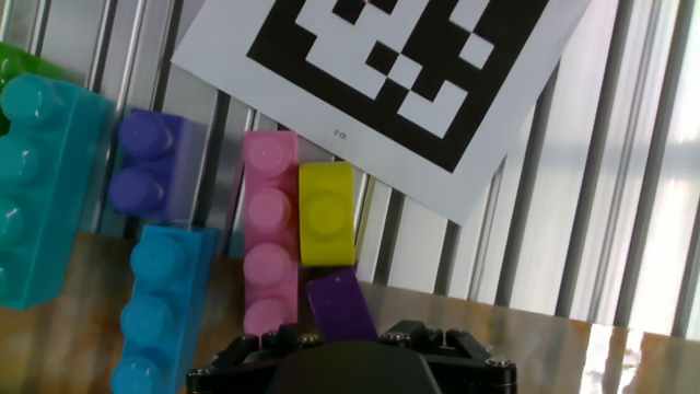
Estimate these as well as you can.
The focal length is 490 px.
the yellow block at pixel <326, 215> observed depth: 26.4 cm.
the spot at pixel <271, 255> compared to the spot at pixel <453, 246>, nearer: The spot at pixel <271, 255>.
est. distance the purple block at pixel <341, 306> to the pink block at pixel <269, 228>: 6.1 cm.
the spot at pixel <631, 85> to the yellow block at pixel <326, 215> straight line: 22.1 cm.
